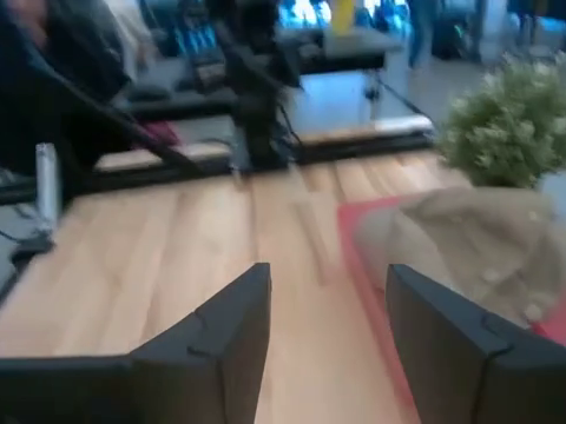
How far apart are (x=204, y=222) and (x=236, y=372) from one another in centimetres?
56.6

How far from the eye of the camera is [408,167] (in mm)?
706

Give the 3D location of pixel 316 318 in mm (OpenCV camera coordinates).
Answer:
(38, 120, 427)

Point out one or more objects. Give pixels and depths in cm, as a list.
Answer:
- tan hat (476, 254): 35.8 cm

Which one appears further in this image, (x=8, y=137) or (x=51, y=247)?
(x=8, y=137)

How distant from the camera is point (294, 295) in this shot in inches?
18.16

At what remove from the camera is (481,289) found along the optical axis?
0.335m

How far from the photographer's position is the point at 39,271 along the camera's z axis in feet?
1.814

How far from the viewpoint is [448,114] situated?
1.566 feet

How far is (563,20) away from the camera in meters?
4.322

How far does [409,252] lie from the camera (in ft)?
1.124

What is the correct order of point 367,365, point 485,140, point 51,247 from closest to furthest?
point 367,365, point 485,140, point 51,247

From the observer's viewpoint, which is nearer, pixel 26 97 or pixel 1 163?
pixel 26 97

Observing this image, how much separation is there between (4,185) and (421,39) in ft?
16.209

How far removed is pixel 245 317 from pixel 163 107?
1.002 m

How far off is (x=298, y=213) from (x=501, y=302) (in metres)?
0.334

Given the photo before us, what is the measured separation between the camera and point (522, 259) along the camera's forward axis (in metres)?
0.344

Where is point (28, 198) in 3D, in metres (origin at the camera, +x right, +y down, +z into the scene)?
(-0.480, -0.026, 0.737)
